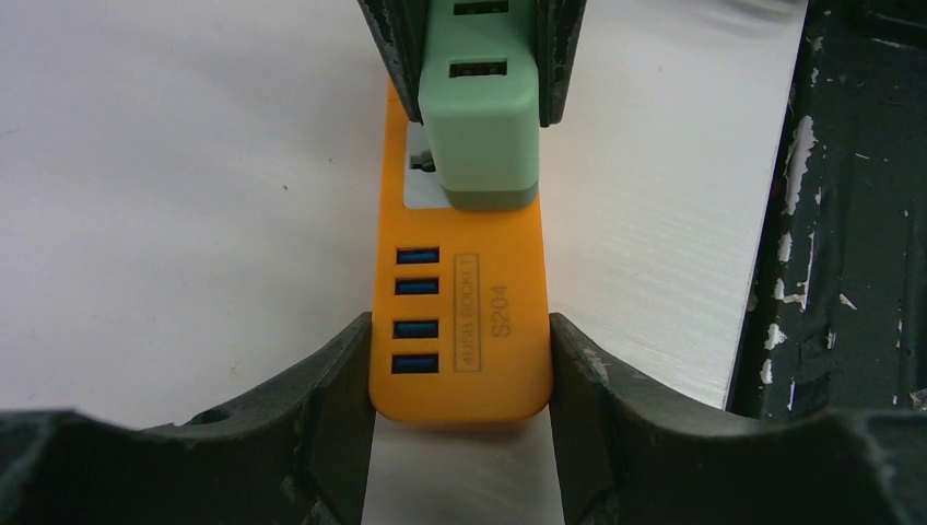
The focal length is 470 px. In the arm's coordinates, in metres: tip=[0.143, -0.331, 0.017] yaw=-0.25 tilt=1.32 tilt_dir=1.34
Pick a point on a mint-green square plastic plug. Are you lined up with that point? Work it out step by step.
Mint-green square plastic plug: at (479, 120)
Where the gripper would land if lowered straight down: (464, 323)
Offset right in the picture ≈ 0.007 m
Offset up in the picture ≈ 0.025 m
Picture right, in the arm's axes = (cos(yaw), sin(yaw)) = (cos(-0.25), sin(-0.25)) = (0.969, -0.247)
Picture up, in the arm's axes = (-sin(yaw), cos(yaw)) = (0.247, 0.969)
Move = offset right * picture right + offset up * picture up = 0.007 * (0.969, -0.247) + 0.025 * (0.247, 0.969) = (0.013, 0.022) m
Target = tip + move = (0.143, -0.331) + (0.013, 0.022) = (0.156, -0.309) m
Length of the move = sqrt(0.013^2 + 0.022^2) = 0.026 m
Lined up (within 0.02 m)? 0.026 >= 0.02, so no
